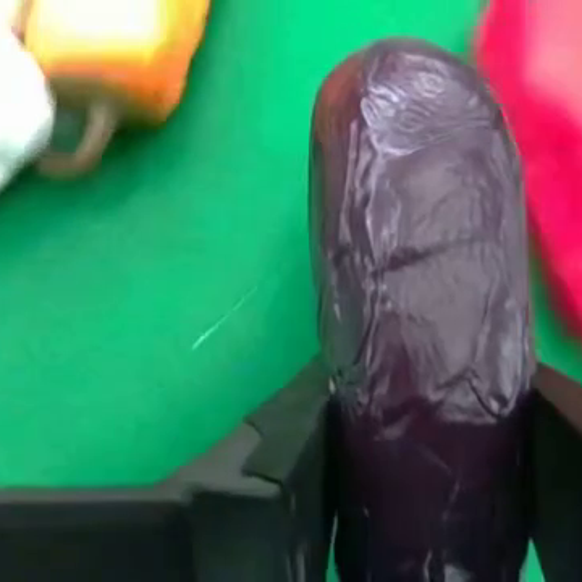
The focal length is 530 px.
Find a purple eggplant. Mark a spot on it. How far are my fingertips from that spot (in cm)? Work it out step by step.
Where the fingertips would meet: pixel (410, 382), depth ≈ 10.9 cm
Purple eggplant: pixel (419, 243), depth ≈ 8.1 cm
Ahead = object depth − fingertip depth = 8.1 − 10.9 = -2.8 cm
Right of the fingertips ≈ -0.1 cm
Down from the fingertips ≈ -2.6 cm
Straight-line distance = √(ahead² + right² + down²) = √((-2.8)² + (-0.1)² + (-2.6)²) = 3.8 cm
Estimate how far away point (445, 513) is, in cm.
7.7
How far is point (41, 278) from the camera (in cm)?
13.2
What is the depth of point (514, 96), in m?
0.140
